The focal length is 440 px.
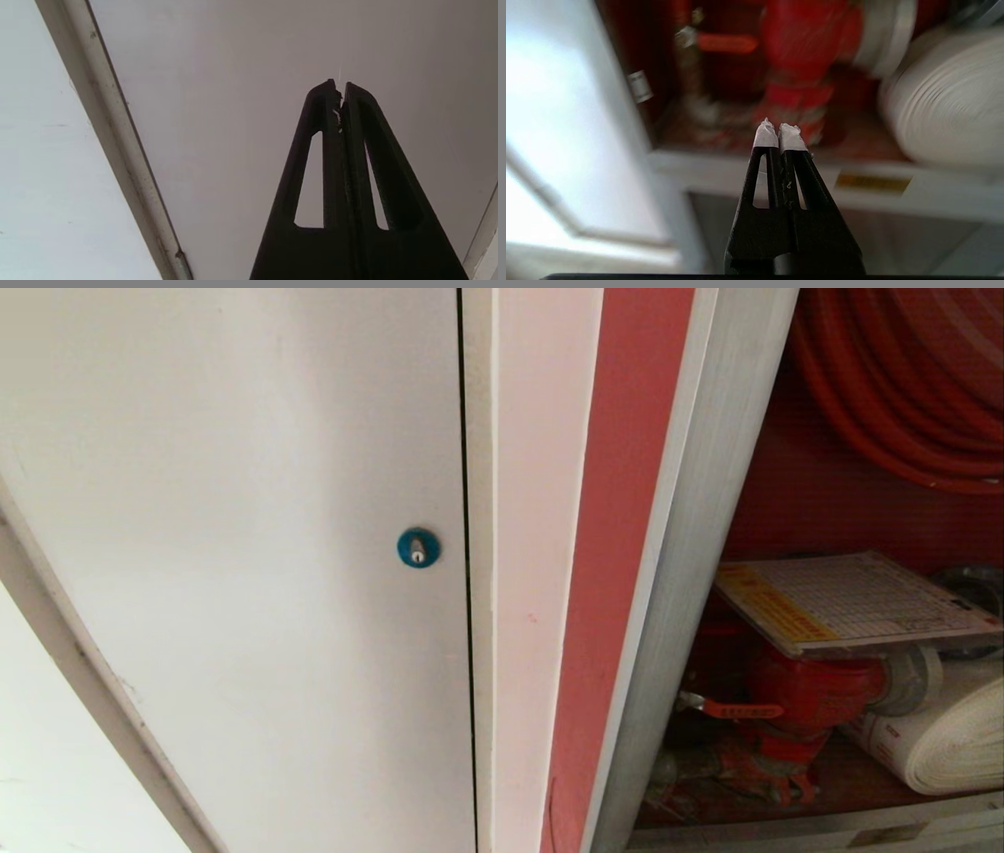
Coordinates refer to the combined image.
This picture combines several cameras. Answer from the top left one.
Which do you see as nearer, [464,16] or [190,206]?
[464,16]

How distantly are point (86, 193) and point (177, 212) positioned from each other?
0.14 metres

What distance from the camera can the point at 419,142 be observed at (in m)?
0.57

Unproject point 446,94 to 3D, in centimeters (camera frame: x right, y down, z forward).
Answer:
(24.2, -5.6, 51.2)

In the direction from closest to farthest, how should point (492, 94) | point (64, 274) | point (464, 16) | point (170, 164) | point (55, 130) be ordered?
point (464, 16), point (492, 94), point (55, 130), point (170, 164), point (64, 274)

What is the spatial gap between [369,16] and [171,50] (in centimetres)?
22.0

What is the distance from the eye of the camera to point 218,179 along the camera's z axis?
0.65 meters

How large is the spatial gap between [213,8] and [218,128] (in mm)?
171

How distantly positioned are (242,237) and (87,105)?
0.34m

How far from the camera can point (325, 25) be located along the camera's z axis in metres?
0.46

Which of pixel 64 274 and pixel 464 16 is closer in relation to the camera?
pixel 464 16

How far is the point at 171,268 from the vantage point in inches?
32.57

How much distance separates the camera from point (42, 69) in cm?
49.7

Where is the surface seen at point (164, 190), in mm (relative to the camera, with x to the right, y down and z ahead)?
(-122, 73, 675)

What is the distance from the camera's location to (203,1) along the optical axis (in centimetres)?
45.1

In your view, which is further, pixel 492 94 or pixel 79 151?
pixel 79 151

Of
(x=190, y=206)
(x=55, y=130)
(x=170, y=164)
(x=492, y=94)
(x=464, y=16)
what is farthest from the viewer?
(x=190, y=206)

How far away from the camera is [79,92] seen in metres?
0.52

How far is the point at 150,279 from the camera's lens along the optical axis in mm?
810

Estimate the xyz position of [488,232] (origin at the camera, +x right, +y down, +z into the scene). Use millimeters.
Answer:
(400, 155, 699)

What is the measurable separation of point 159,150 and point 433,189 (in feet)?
1.33

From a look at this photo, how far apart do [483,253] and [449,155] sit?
27.5 centimetres

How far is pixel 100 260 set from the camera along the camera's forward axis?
0.77 meters
